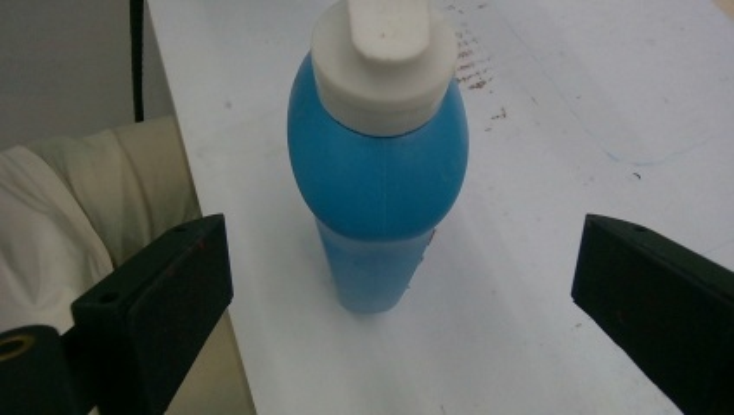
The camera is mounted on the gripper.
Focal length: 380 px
the depth at the point at (182,177)? In centimetres, please. Answer: 43.5 centimetres
The point at (51,215) — depth? In centimetres, please. Answer: 34.4 centimetres
So which is further, the point at (471,134) or the point at (326,327)? Answer: the point at (471,134)
Along the viewing direction, how far away is the point at (352,348)? In centimetres, please. Answer: 23.7 centimetres
Camera-to-point at (430,21) range? In centimetres, please. Answer: 7.4 centimetres
